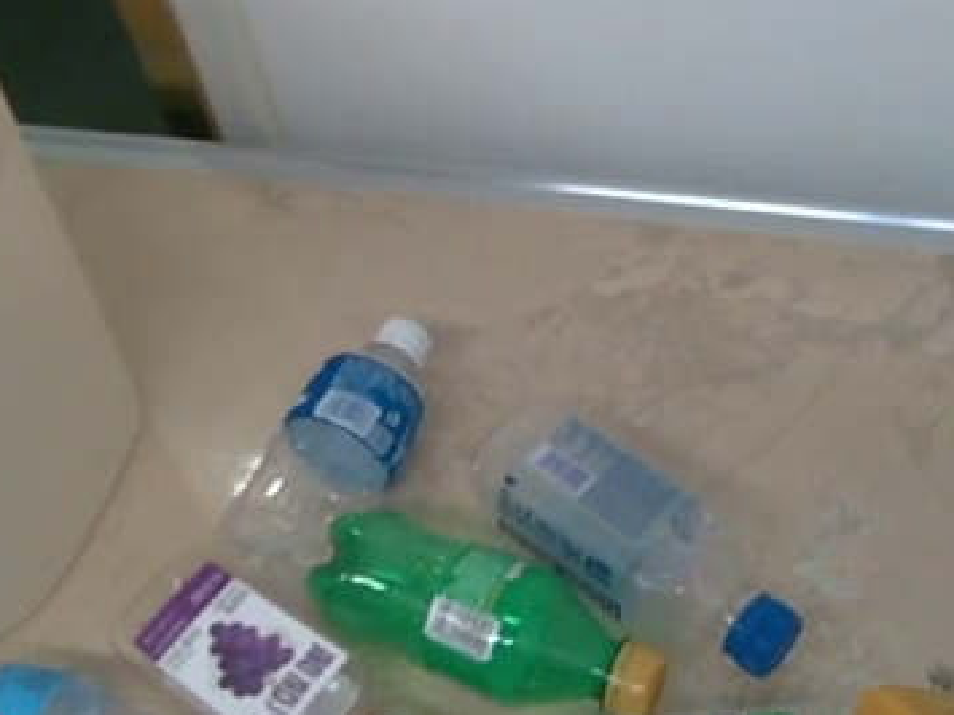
To reach the horizontal middle of the picture, the blue cap at pixel x=767, y=630 must slide left.
If the robot picked up the yellow cap at pixel x=640, y=670, it would carry it to the green bottle by moving it to the left in the frame.
In the frame, the blue label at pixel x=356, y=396 relative to the blue cap at pixel x=767, y=630 is on the left.
Toward the blue label, the yellow cap at pixel x=640, y=670 must move in the image in this vertical direction: up.
The blue label is the target; the vertical direction the blue cap at pixel x=767, y=630 needs to travel in the image is up.
Looking at the image, the green bottle is positioned relative to the blue label in this vertical direction: down.
